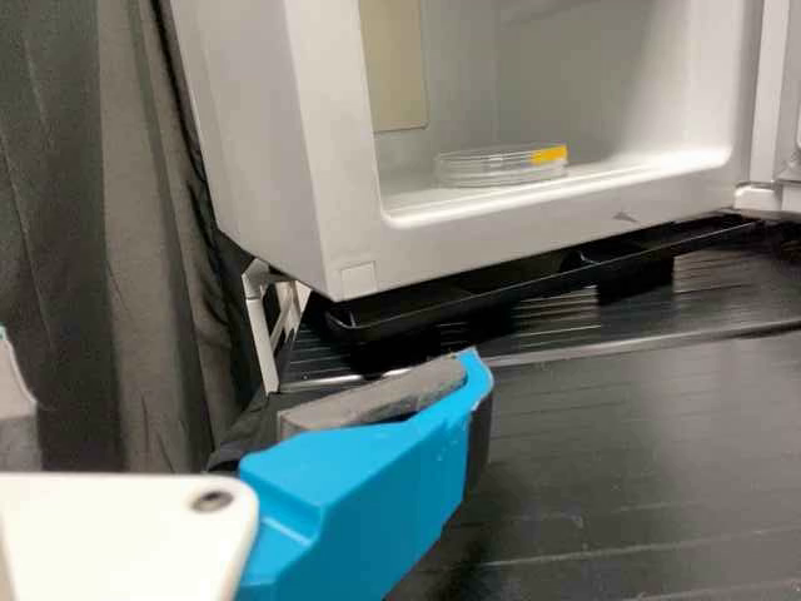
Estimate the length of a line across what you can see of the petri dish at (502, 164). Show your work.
True size: about 9.7 cm
Opposite edges: (435, 170), (566, 162)
Size in the image = sqrt((566 - 435)^2 + (170 - 162)^2) = 131 px
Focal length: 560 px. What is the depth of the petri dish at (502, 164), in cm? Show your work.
Distance from the camera = focal length * true size / size in the image = 560 * 9.7 / 131 = 41.5 cm
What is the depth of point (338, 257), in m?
0.28
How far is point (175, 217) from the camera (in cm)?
82.2
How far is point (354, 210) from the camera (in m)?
0.28
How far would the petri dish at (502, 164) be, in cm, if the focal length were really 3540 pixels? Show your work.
Distance from the camera = focal length * true size / size in the image = 3540 * 9.7 / 131 = 262.1 cm
